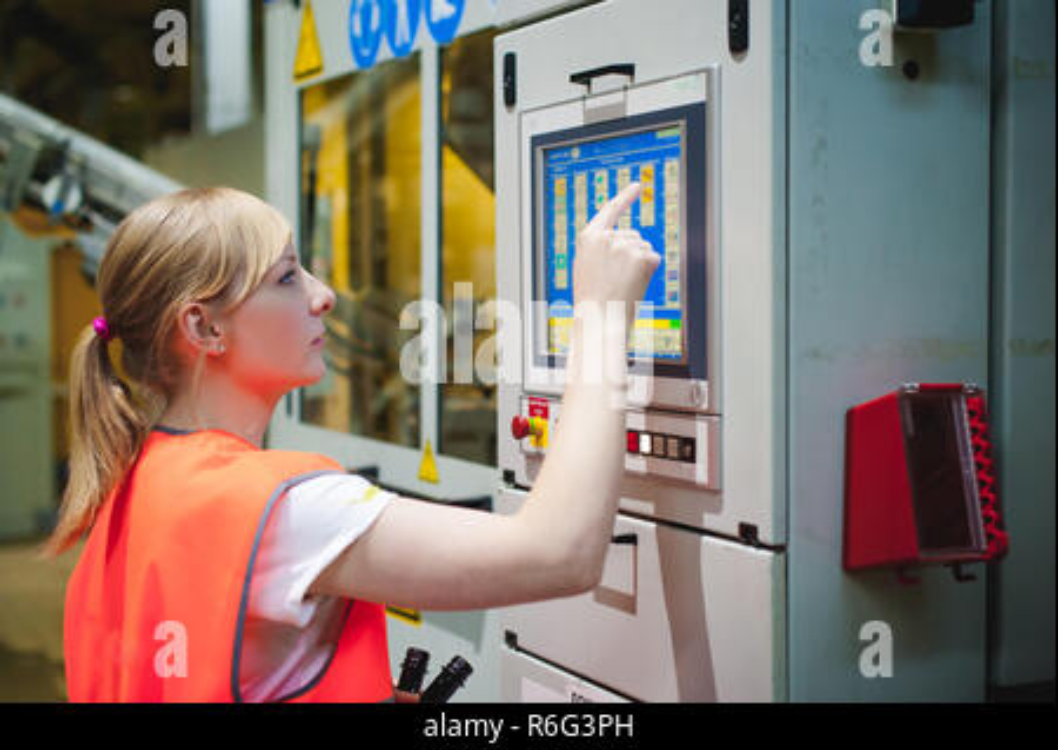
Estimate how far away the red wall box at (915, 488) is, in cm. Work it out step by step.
Edge pixels: (925, 382), (925, 564)
Actual size ~ 23.5 cm
Size in pixels = 564 - 382 = 182 px
Focal length ~ 1100 px
Depth = focal length * actual size / size in pixels = 1100 * 23.5 / 182 = 142.0 cm
